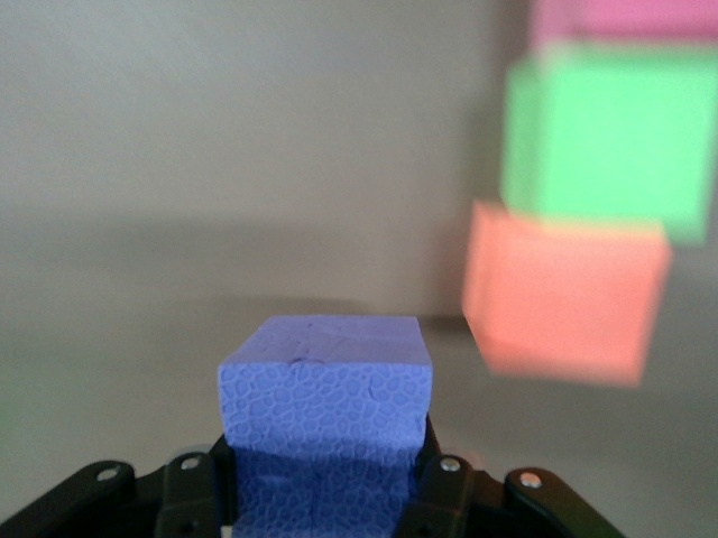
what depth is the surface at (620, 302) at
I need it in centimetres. Maybe 17.1 centimetres.
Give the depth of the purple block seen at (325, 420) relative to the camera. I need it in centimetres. I'd estimate 12.5 centimetres.
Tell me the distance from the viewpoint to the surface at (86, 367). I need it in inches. 10.4 inches.
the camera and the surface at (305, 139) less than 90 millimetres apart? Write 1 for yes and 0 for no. 0
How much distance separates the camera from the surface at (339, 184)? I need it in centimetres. I'd say 22.3 centimetres.
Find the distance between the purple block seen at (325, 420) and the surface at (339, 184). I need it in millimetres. Straight line: 132 millimetres.
